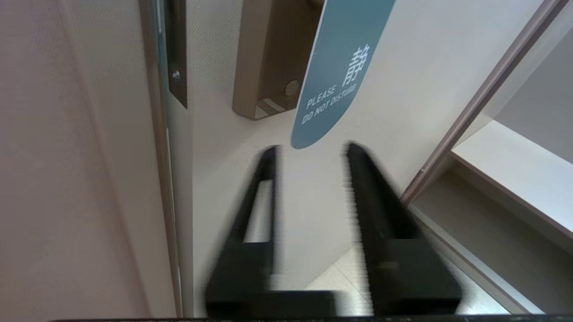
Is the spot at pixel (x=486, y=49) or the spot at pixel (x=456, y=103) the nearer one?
The closer one is the spot at pixel (x=486, y=49).
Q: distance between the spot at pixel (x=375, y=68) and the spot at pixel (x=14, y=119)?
Close to 347 mm.
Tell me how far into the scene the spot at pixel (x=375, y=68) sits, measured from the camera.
Its depth is about 363 mm.
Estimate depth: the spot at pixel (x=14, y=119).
180 mm from the camera.
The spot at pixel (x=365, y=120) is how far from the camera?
The depth is 446 mm.
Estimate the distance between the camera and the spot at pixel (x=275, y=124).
281 mm.
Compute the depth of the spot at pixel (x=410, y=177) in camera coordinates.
Estimated at 1043 mm.
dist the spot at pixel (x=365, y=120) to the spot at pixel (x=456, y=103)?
Roughly 488 mm in a straight line.
